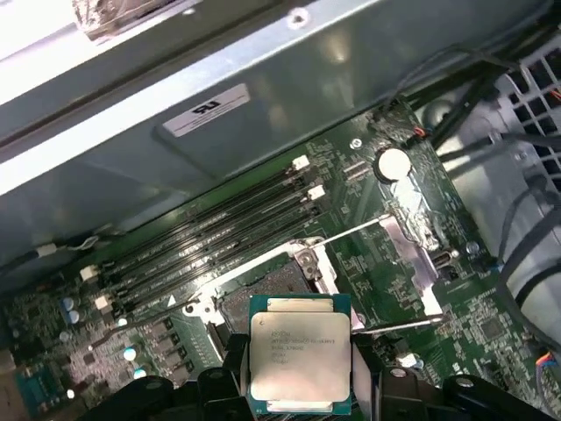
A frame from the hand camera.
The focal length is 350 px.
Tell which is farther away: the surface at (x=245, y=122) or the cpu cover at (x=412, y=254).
The cpu cover at (x=412, y=254)
